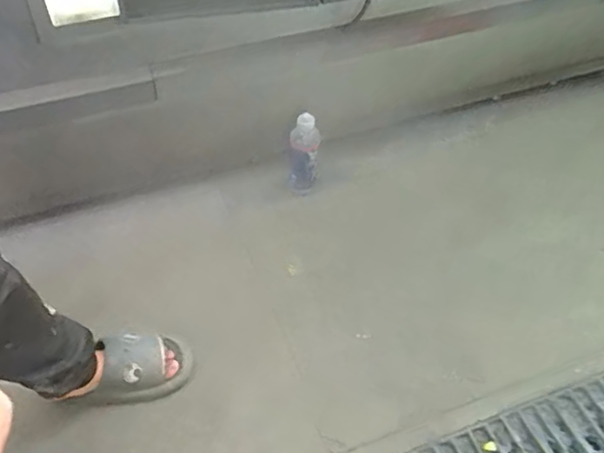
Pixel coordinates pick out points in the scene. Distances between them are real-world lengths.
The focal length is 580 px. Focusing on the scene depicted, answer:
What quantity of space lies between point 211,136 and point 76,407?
598mm

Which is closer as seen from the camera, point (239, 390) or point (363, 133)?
point (239, 390)

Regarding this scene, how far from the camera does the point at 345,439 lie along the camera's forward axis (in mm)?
995

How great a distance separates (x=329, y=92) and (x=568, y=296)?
597 millimetres

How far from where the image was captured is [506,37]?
1056mm

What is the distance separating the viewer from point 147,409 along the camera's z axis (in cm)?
100.0

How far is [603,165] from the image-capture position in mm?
1144

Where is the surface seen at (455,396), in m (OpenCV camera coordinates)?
(0.264, 0.294, 1.034)

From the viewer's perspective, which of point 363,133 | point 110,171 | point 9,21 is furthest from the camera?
point 363,133

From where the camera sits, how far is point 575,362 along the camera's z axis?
1.04 m

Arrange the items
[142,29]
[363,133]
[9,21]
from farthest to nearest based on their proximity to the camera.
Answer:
[363,133], [142,29], [9,21]

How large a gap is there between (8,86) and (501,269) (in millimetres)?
970

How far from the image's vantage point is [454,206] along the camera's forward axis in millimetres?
1263

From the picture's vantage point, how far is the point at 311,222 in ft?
4.11

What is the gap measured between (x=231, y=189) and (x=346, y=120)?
292 millimetres

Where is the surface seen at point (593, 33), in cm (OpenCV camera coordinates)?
(52.1, -34.7, 106.4)

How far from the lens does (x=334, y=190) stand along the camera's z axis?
1.29 m

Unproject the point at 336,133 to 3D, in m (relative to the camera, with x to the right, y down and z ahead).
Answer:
(0.076, -0.207, 1.285)

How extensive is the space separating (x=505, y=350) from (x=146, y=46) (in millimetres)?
840

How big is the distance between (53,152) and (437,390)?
86.1cm

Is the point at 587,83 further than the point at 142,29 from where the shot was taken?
Yes

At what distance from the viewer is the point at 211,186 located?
4.077 feet

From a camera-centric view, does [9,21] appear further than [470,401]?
No
